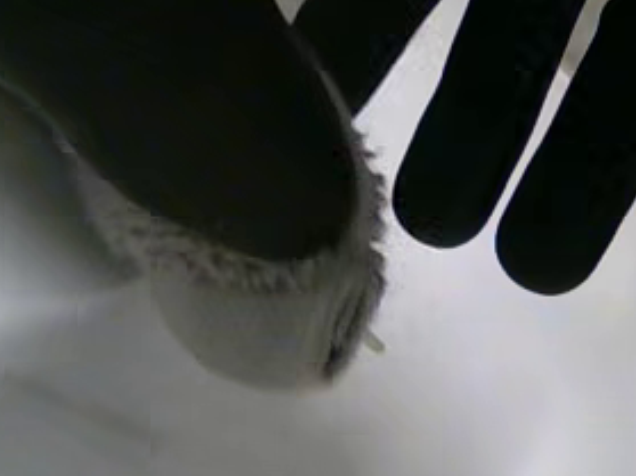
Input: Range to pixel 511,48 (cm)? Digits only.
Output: 13.4
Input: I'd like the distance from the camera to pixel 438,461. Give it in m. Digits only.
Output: 0.220
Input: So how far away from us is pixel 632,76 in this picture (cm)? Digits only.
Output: 12.7
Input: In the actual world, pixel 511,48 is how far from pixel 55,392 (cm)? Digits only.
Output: 10.2
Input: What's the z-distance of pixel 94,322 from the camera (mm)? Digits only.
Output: 188
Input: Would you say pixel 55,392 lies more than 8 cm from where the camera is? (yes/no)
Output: yes
